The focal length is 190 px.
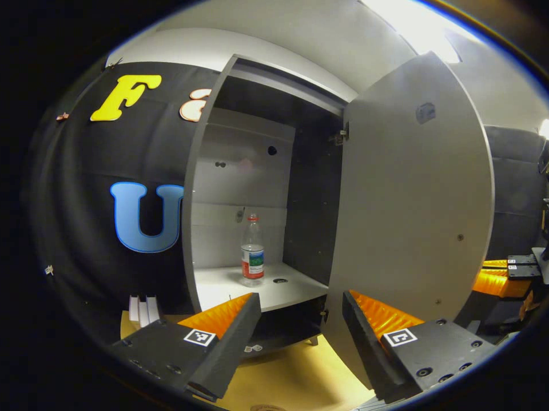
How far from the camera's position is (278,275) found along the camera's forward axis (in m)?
0.547

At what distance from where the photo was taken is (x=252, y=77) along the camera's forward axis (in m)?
0.333

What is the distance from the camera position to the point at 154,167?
59.1 centimetres

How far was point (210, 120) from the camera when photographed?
53.2 centimetres

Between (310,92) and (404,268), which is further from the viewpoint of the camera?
(310,92)

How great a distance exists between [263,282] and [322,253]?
7.84 inches

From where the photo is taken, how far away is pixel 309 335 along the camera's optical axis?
0.435m

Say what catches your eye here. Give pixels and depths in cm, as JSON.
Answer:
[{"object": "cabinet", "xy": [239, 171], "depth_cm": 59.4}, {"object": "bottle", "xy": [251, 258], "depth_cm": 45.5}]

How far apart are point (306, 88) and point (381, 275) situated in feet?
1.859

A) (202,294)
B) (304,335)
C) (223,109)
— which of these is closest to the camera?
(202,294)

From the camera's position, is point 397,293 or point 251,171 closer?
point 397,293

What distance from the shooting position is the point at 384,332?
0.216ft

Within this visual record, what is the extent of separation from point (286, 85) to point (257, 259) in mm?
521

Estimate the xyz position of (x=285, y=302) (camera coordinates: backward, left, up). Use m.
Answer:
(-0.378, -0.017, -0.260)

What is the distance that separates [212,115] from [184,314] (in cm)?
92.9

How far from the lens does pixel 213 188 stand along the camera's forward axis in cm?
55.5

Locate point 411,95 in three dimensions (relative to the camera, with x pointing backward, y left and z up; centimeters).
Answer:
(-23.9, -27.9, 27.6)

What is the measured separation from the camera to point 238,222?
0.593m
